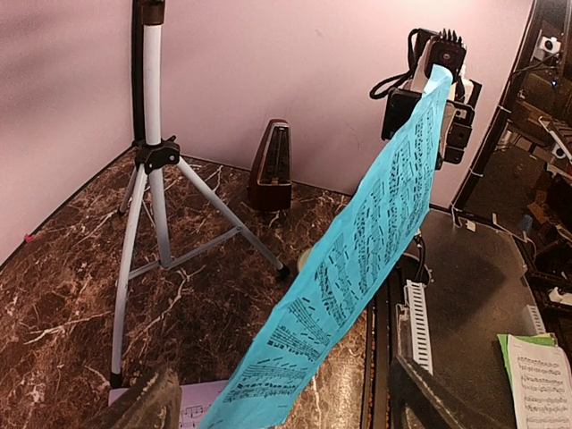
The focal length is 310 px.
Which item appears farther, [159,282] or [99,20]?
[99,20]

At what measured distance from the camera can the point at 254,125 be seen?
0.831m

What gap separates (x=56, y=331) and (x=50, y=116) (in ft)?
1.478

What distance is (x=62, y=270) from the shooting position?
1.561 feet

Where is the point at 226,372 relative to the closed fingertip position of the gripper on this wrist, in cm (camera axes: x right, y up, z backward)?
(-7.8, -17.4, -31.2)

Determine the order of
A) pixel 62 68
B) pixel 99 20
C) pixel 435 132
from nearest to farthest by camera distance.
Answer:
pixel 435 132, pixel 62 68, pixel 99 20

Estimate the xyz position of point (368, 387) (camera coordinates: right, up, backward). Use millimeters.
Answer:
(139, -264, -410)

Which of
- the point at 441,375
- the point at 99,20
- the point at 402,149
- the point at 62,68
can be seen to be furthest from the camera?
the point at 99,20

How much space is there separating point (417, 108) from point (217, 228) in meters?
0.530

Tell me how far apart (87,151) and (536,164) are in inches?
49.49

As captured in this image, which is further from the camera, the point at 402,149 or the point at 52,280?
the point at 52,280

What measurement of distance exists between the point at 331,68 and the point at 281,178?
30.7cm

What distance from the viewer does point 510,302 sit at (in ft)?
1.901

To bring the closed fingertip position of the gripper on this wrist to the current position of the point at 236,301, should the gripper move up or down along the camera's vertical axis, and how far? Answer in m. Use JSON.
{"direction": "down", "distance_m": 0.092}

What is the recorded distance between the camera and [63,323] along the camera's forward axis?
0.398 metres

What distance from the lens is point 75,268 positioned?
19.19 inches

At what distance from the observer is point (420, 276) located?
613mm

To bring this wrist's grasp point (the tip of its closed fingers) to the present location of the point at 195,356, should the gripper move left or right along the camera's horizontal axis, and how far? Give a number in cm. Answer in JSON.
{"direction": "left", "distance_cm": 12.7}

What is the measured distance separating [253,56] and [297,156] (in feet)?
1.000

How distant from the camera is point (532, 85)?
0.556m

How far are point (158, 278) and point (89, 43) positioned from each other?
0.576m

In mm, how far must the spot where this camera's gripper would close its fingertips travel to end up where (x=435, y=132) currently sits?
192

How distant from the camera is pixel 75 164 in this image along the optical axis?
65.1 cm

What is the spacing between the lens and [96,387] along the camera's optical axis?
33.7 centimetres

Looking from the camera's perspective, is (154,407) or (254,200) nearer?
(154,407)

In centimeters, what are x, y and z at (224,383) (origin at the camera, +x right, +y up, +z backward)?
(-7.6, -23.8, -38.8)

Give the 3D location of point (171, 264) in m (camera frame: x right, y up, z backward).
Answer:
(-0.178, -0.081, -0.486)
